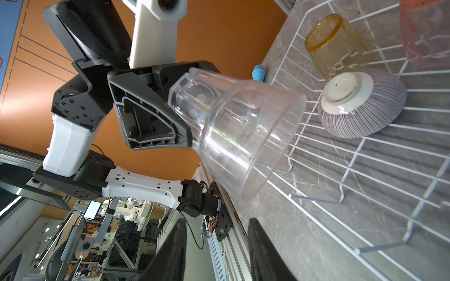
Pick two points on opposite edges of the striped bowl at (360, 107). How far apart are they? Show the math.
Physical span ≈ 9.2 cm
Opposite edges: (358, 71), (366, 135)
Span in the image = √((366 − 358)² + (135 − 71)²) = 64 px
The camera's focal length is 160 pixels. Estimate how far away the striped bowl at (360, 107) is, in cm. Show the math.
Depth = focal length × physical span / span in the image = 160 × 9.2 / 64 = 23.0 cm
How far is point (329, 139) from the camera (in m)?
0.312
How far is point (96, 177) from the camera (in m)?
0.383
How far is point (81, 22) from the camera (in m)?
0.163
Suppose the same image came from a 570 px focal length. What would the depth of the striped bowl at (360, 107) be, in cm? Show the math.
Depth = focal length × physical span / span in the image = 570 × 9.2 / 64 = 81.9 cm
